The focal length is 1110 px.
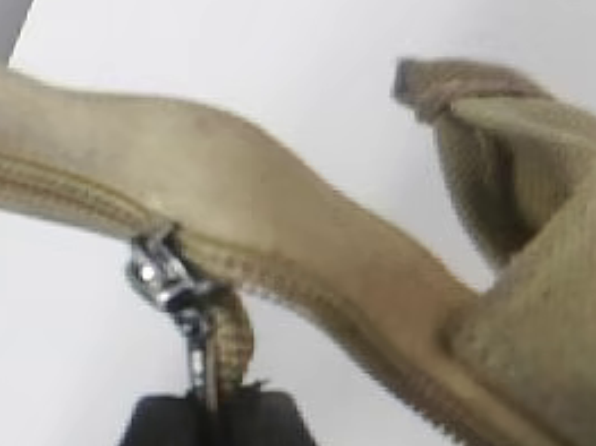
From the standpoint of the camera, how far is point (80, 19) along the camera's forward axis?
0.590 meters

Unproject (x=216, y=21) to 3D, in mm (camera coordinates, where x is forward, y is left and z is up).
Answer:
(508, 37, 92)

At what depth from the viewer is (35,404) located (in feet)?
1.959

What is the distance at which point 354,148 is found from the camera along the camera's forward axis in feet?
1.432

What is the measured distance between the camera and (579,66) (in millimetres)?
369

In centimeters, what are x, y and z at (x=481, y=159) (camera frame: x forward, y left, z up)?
(18.8, -3.0, 1.1)

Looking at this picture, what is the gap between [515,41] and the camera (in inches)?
15.25

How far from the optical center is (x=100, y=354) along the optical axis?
55.8cm

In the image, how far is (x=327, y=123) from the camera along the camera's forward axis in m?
0.448

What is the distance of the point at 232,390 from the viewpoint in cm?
11.5
